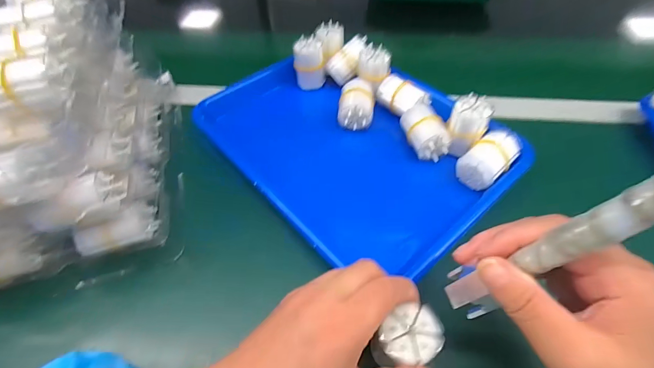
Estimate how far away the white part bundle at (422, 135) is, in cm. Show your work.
Edges: (406, 110), (438, 160)
Physical size ≈ 6.7 cm
Size in pixels = √((438 − 406)² + (160 − 110)²) = 59 px
Focal length ≈ 330 px
Distance from the camera = focal length × physical size / size in pixels = 330 × 6.7 / 59 = 37.5 cm
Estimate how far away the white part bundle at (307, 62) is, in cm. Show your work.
Edges: (303, 35), (308, 90)
Physical size ≈ 7.5 cm
Size in pixels = √((308 − 303)² + (90 − 35)²) = 55 px
Distance from the camera = focal length × physical size / size in pixels = 330 × 7.5 / 55 = 45.0 cm
